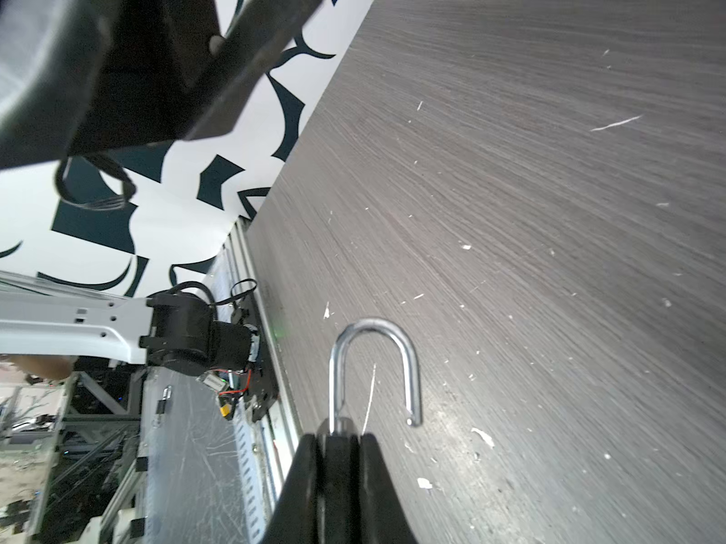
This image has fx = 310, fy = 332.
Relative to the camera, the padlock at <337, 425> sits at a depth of 3.5 in.
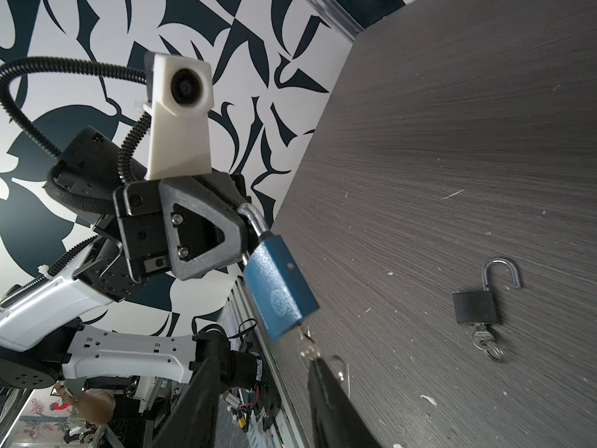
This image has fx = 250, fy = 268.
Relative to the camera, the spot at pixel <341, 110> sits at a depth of 24.1 in.
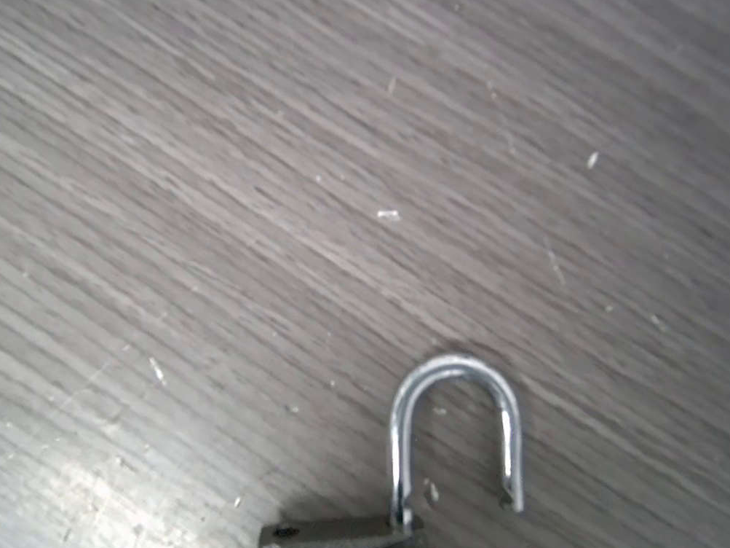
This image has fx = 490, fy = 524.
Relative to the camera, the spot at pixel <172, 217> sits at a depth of 4.0 in.
